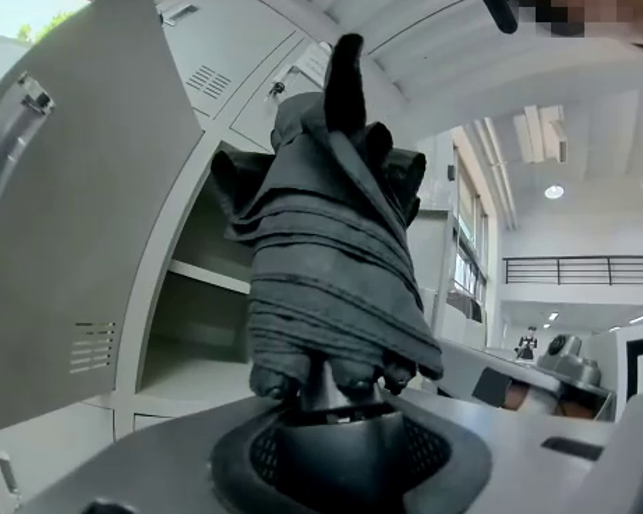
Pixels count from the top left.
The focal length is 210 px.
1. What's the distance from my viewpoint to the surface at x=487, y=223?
4572 millimeters.
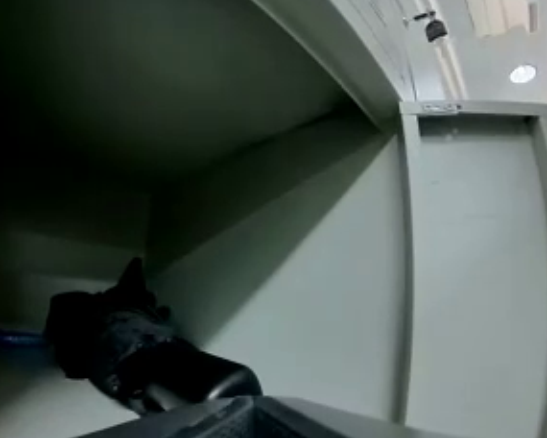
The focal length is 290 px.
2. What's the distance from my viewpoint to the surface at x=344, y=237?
216 millimeters.
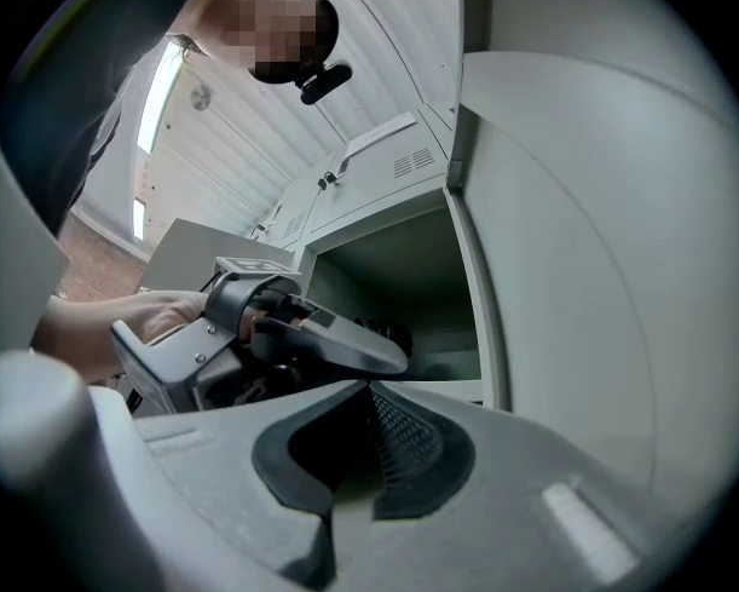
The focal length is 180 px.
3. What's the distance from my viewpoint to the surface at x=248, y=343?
110 millimeters.
